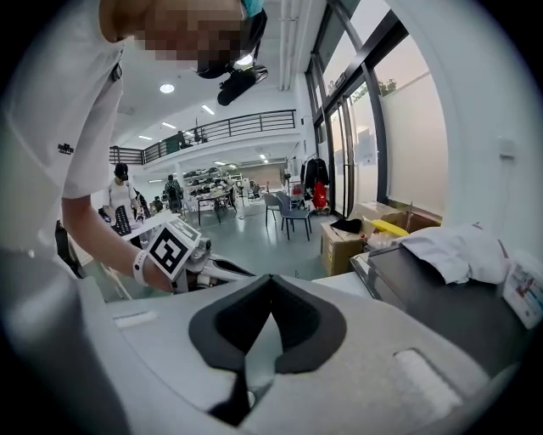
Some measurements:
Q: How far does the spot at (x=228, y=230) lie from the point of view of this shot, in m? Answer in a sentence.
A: From where the picture was taken, the spot at (x=228, y=230) is about 2.91 meters away.
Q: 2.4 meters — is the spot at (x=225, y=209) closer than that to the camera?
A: No.
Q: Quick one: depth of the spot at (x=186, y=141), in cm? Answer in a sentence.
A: From the lens, the spot at (x=186, y=141) is about 468 centimeters away.
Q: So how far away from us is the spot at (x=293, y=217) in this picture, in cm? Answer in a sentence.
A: Seen from the camera, the spot at (x=293, y=217) lies at a depth of 192 centimeters.
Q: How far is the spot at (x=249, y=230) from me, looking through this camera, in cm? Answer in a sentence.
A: Looking through the camera, the spot at (x=249, y=230) is about 275 centimeters away.
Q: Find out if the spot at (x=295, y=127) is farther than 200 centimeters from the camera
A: Yes.
